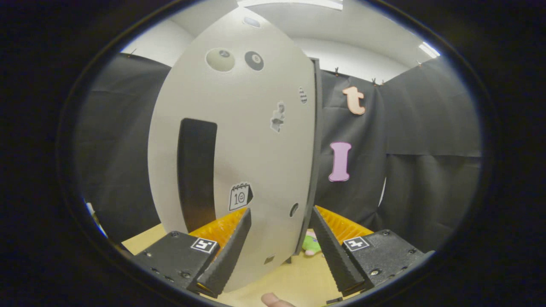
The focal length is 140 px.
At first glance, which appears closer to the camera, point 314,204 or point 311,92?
point 311,92

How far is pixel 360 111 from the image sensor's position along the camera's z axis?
0.906 meters

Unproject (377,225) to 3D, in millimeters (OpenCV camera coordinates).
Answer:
(875, 670, 847)

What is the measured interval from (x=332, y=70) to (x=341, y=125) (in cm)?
61.7

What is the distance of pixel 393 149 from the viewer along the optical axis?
2.666 feet

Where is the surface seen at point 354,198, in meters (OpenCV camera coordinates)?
(0.612, 0.356, 0.952)

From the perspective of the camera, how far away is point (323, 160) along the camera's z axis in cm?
94.5

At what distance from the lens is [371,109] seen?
0.899m

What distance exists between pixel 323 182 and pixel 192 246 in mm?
979

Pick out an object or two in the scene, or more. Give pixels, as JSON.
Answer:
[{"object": "light wooden tabletop", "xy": [298, 277]}]

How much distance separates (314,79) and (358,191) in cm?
97.3

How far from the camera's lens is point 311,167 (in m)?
0.397

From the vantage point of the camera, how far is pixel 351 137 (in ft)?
3.039

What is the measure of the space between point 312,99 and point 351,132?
71.8 centimetres

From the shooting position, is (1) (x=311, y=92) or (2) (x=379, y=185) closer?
(1) (x=311, y=92)

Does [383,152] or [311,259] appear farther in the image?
[383,152]

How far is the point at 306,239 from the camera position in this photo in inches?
22.46

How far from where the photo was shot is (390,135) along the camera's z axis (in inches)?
33.27
